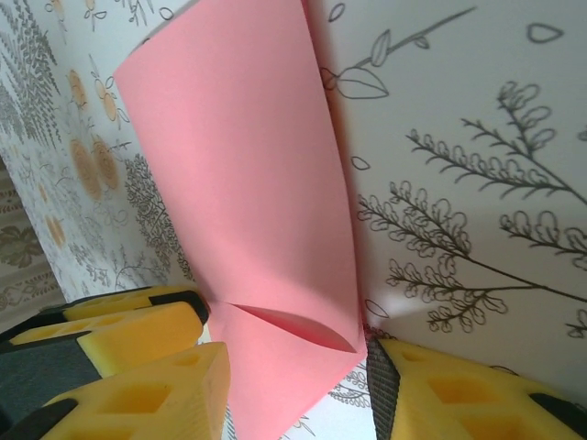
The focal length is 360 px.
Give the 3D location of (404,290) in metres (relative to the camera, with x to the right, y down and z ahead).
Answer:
(0.025, 0.016, 0.081)

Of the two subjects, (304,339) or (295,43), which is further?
(304,339)

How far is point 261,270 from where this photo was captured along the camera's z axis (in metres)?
0.111

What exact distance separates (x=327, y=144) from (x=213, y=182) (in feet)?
0.152

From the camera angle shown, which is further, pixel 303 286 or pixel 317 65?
pixel 303 286

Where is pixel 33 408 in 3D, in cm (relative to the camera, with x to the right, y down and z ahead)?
(-8.4, 6.0, 11.3)

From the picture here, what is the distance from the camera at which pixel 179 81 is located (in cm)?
10.7

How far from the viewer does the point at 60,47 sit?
0.585ft

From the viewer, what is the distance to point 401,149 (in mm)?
70

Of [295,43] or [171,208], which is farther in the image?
[171,208]

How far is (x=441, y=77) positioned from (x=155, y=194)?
0.436 feet

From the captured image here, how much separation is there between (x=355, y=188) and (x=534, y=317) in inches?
1.66

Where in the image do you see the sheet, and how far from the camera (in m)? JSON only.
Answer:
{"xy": [249, 156], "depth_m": 0.097}

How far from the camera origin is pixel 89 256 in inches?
11.86

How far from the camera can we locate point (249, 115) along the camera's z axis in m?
0.092

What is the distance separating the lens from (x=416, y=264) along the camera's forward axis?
7.7 centimetres

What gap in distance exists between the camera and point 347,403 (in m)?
0.113
